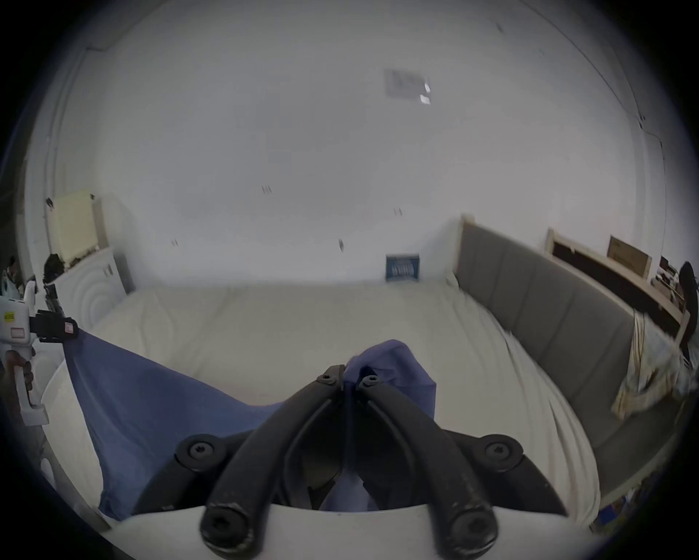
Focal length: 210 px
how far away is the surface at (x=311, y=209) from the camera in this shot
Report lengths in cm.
90.7 cm
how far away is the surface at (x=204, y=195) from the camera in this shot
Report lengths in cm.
83.0 cm
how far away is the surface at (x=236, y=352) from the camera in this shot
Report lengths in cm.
55.5 cm
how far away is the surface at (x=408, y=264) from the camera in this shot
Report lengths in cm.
103.9 cm
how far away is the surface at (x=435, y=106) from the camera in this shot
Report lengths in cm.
70.7 cm
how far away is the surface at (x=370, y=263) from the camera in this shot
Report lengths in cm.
102.9 cm
